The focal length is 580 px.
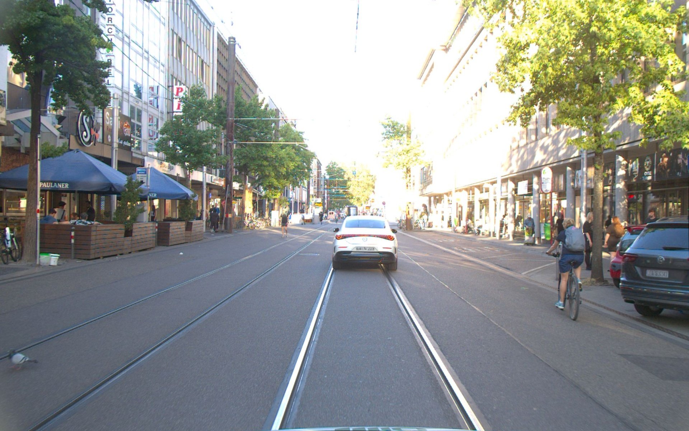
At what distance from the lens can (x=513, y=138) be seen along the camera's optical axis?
35595mm

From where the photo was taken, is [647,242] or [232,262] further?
[232,262]

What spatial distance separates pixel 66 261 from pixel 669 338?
50.4 ft

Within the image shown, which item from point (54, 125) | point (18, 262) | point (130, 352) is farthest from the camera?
point (54, 125)

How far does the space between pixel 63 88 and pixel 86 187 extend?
3.05 m

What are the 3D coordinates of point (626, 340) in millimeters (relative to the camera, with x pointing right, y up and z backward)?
(3680, -1631, -7719)

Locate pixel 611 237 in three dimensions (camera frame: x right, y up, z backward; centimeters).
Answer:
(770, -73, -1709)

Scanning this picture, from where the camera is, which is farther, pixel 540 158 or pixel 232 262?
pixel 540 158

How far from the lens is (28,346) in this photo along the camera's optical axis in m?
6.67

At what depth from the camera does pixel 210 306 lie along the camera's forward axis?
961 cm

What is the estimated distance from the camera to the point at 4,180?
18.8 meters

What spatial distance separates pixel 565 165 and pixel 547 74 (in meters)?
15.9

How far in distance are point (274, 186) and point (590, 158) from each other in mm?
40128

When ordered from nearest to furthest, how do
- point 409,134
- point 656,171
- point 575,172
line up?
point 656,171 → point 575,172 → point 409,134

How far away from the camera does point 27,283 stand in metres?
12.2

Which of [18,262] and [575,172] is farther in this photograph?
[575,172]

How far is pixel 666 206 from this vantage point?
24.5 m

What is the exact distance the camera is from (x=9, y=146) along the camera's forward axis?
21.5 m

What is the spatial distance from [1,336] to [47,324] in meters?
0.68

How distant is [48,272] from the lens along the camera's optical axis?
47.0ft

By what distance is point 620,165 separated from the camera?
21921 mm

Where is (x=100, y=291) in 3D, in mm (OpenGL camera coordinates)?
(-4751, -1437, -11011)

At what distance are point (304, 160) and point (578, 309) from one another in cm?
6020
